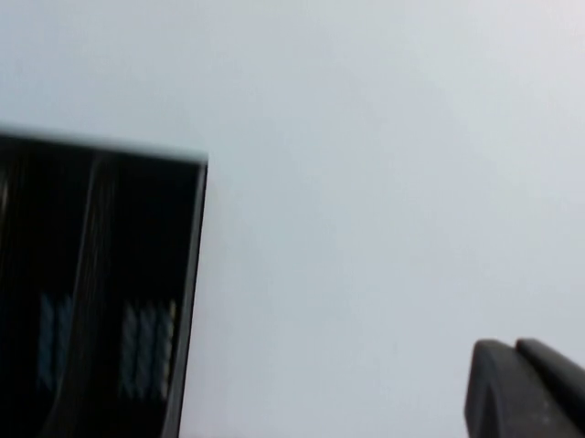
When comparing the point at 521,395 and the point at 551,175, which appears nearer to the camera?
the point at 521,395

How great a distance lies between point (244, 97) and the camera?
581mm

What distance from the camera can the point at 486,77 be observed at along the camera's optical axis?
0.612 m

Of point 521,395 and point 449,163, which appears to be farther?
point 449,163

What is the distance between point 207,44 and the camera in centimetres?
56.8

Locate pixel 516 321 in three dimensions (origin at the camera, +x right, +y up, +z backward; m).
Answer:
(0.266, -0.107, -0.659)

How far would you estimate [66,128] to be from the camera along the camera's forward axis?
555 millimetres

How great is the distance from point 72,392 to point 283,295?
229mm

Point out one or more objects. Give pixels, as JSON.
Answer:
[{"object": "book stand", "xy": [92, 292]}]

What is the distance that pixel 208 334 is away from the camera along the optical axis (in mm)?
601

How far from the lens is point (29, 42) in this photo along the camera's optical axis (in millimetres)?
542

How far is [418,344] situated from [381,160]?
0.713 feet

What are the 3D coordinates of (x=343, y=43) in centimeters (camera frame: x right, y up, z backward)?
(5.5, 19.9, -58.9)

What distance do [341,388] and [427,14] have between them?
42.0cm

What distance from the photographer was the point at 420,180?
2.031ft

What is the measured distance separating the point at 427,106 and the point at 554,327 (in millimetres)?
307

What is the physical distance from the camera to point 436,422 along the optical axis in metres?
0.655
